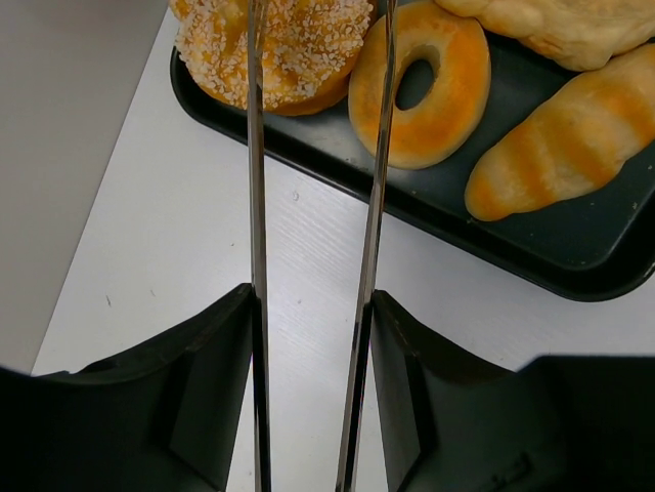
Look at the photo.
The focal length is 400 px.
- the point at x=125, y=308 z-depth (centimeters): 35.7
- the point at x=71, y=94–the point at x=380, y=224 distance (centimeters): 26.1
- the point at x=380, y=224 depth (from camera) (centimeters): 28.5
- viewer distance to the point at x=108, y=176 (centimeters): 33.5
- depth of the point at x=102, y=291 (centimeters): 35.9
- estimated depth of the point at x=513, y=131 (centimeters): 23.2
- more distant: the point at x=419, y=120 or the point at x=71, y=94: point at x=71, y=94
